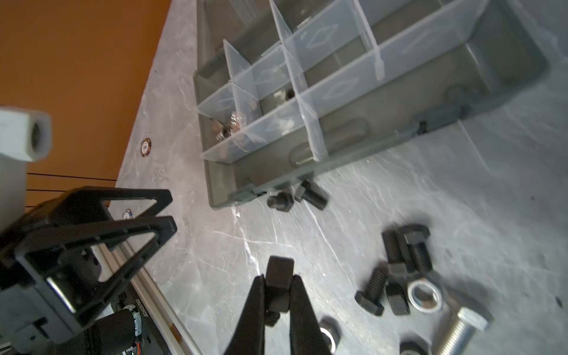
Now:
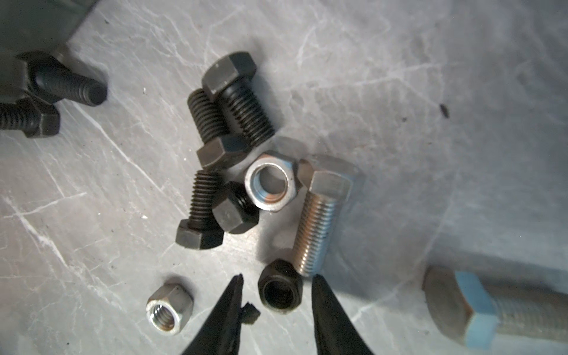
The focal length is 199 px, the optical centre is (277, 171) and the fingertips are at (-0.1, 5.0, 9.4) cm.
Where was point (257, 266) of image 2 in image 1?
[396, 339]
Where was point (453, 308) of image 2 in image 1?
out of view
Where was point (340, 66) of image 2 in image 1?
[482, 248]
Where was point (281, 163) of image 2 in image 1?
[435, 288]
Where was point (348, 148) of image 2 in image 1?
[481, 295]
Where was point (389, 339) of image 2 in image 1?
out of view
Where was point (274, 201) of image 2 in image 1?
[424, 307]
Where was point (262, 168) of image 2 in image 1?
[420, 285]
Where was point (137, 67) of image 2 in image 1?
[349, 200]
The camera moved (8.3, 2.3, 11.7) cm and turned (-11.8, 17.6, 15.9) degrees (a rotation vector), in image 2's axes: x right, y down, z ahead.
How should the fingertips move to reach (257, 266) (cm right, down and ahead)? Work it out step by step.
Same point in image 1: (396, 339)
Lens distortion: small
With the camera's turn undone = (396, 339) rotated by (11.8, -17.6, -15.9) degrees = (342, 241)
Disparity in x = 342 - 257 = 85 px
Pixels from centre = 342 - 277 = 65 px
Depth = (focal length × move right - pixels from centre × move ahead) / disparity = (199 × 8.3 - 65 × 11.7) / 85 = (1651.7 - 760.5) / 85 = 891.2 / 85 = 10.5 cm
Right of the camera ≈ -1.0 cm
Down from the camera ≈ 4.7 cm
From the fingertips = (right, down, depth) - fingertips = (-1.0, 4.7, 10.5) - (-0.1, 5.0, 9.4) = (-0.9, -0.3, 1.1) cm
If I closed now, would that point be between the fingertips? maybe
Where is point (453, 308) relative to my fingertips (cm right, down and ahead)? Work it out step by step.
Same point in image 1: out of view, so can't triangulate
Depth by eye ≈ 7.5 cm
Right of the camera ≈ 6.7 cm
Down from the camera ≈ 4.9 cm
From the fingertips = (right, down, depth) - fingertips = (6.7, 4.9, 7.5) - (-0.1, 5.0, 9.4) = (6.8, -0.1, -1.9) cm
If I closed now, would that point be between the fingertips? no
